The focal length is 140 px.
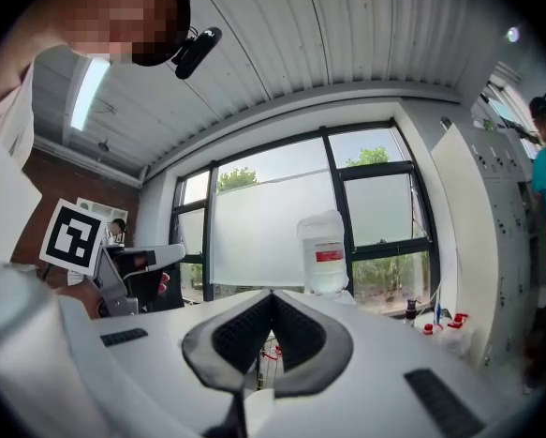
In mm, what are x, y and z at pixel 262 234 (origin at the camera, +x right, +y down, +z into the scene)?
(-116, 180, 1593)

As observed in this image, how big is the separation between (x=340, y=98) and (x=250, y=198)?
156.5 cm

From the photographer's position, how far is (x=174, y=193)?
90.49 inches

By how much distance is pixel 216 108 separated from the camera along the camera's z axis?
147.2 centimetres

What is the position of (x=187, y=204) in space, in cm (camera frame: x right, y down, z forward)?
(-140.1, -23.8, 212.6)

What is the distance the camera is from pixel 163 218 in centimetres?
203.4

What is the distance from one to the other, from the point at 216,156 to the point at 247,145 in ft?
1.733

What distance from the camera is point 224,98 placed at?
1358 millimetres

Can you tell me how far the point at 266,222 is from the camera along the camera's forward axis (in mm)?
1607

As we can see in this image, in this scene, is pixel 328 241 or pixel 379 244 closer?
pixel 328 241

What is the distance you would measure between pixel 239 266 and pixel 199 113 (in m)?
2.043

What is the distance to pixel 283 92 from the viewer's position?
4.399 feet

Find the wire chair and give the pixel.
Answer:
(270, 353)

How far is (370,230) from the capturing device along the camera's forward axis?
4.010 ft

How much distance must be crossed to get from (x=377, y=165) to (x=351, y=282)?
3.915 ft

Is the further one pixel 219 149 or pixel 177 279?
pixel 219 149

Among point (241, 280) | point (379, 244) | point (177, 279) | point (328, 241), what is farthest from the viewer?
point (241, 280)

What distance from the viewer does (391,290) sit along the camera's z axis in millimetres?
1101
